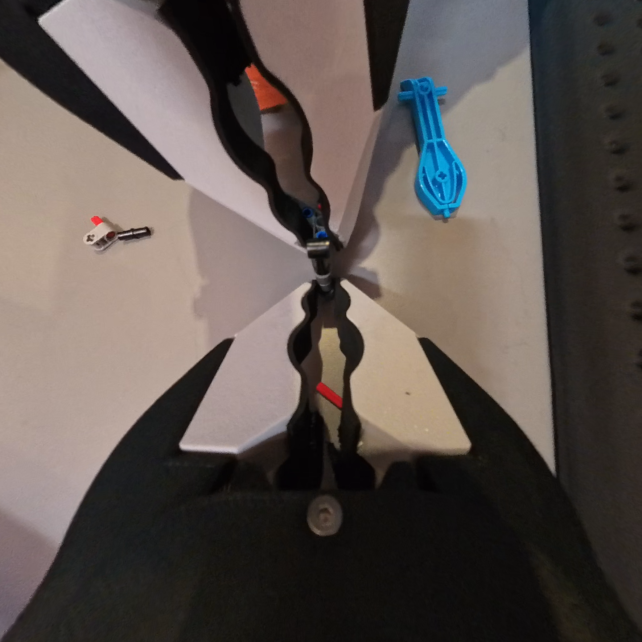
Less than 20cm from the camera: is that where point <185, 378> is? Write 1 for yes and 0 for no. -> 1
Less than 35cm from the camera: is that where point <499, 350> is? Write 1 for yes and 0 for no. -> 1
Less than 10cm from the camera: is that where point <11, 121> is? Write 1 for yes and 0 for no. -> 0
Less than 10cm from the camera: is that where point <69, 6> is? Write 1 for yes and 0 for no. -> 1
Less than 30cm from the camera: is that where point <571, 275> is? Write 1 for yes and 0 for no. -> 1
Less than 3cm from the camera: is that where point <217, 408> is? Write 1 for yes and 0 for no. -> 0
